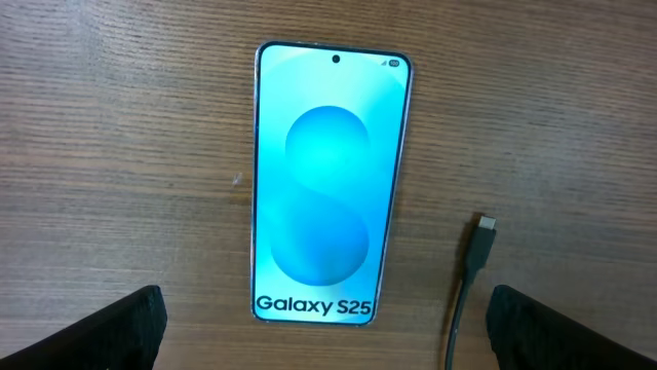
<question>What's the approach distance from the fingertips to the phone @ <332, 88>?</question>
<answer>around 85 mm</answer>
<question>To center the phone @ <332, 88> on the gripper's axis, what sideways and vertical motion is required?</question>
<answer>2 mm right / 45 mm up</answer>
